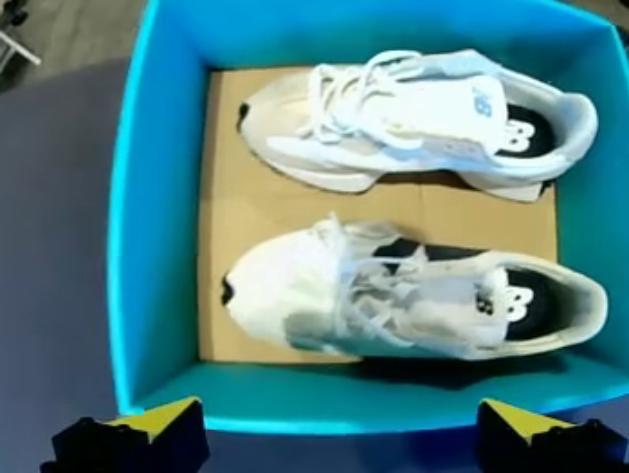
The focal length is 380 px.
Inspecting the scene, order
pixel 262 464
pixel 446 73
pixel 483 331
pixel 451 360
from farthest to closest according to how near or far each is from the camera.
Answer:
pixel 262 464 > pixel 451 360 > pixel 446 73 > pixel 483 331

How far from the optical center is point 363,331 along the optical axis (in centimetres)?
23.7

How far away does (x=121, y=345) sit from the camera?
20.3cm

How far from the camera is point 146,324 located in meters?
0.23

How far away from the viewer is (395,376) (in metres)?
0.28

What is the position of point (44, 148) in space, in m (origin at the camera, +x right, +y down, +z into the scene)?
(-0.331, -0.113, 0.370)

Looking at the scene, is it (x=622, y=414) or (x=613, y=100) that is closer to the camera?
(x=613, y=100)

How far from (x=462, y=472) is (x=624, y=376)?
19.9 cm

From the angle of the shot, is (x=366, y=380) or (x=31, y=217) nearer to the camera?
(x=366, y=380)

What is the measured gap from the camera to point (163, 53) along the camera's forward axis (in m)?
0.25

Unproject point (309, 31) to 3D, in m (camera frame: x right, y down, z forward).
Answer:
(-0.007, -0.176, 0.292)

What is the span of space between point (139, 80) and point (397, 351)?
248 mm

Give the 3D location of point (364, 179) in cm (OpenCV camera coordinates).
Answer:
(4.2, -4.9, 31.9)

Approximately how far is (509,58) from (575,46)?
0.228 feet

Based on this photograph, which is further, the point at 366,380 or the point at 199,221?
the point at 199,221

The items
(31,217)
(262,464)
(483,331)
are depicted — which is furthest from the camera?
(31,217)

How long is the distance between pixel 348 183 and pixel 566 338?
216 millimetres

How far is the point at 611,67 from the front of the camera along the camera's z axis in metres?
0.22

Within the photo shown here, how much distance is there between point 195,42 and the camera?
0.981 ft

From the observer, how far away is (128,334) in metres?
0.21

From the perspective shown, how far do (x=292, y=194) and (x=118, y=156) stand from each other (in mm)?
166

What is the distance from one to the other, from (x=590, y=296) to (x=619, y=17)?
194.3 cm

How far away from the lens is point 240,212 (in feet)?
1.12
